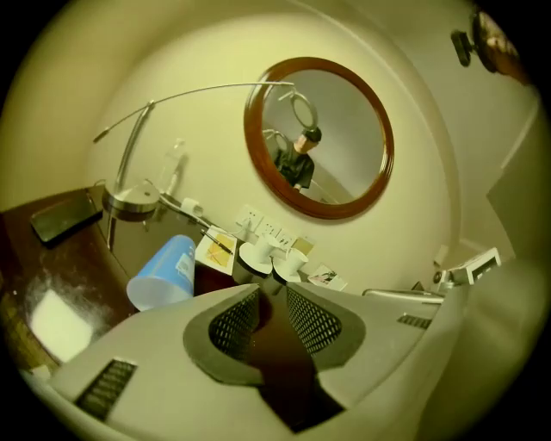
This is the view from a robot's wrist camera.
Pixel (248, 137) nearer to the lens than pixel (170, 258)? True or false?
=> False
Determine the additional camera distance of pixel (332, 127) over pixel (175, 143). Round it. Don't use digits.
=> Ten centimetres
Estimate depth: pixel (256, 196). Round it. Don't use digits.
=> Fifty-one centimetres
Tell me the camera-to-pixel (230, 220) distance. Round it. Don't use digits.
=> Fifty-two centimetres
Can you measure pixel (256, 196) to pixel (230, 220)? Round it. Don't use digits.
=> Fifteen centimetres
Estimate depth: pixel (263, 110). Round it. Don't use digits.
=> Forty-one centimetres
